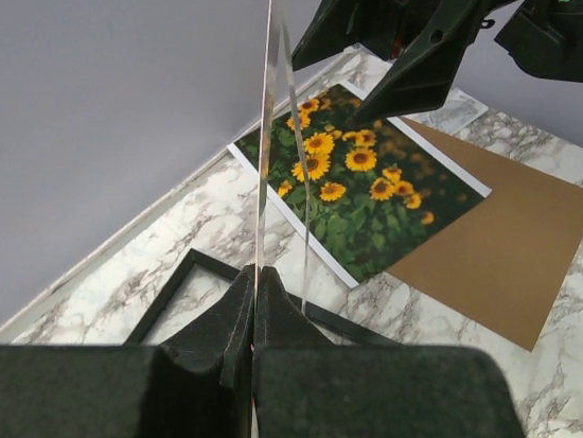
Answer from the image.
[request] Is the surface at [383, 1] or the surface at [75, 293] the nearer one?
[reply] Comparing the surface at [383, 1] and the surface at [75, 293], the smaller distance from the camera belongs to the surface at [383, 1].
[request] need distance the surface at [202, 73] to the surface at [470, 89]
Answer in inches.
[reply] The vector from the surface at [202, 73] to the surface at [470, 89] has a length of 20.9 inches.
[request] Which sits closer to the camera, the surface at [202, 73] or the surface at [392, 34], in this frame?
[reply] Between the surface at [392, 34] and the surface at [202, 73], the nearer to the camera turns out to be the surface at [392, 34].
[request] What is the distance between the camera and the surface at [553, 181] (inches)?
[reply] Measured from the camera, the surface at [553, 181] is 27.8 inches away.
